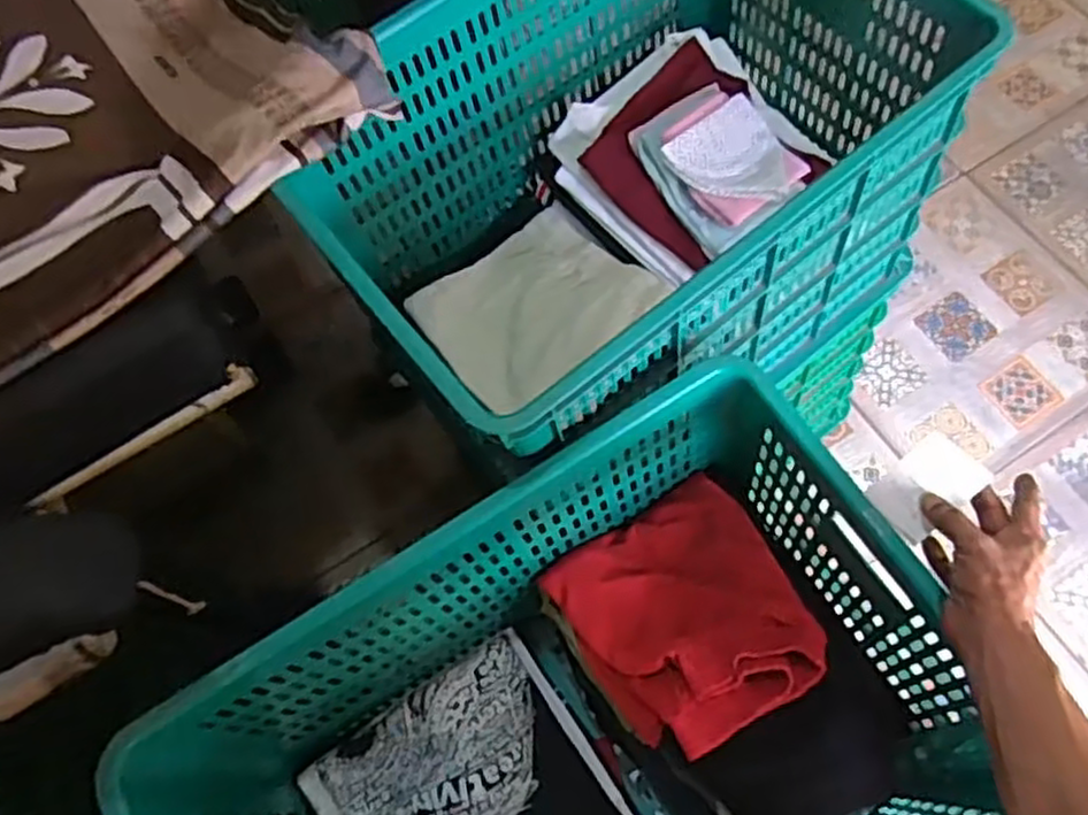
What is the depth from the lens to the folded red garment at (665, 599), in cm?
80.9
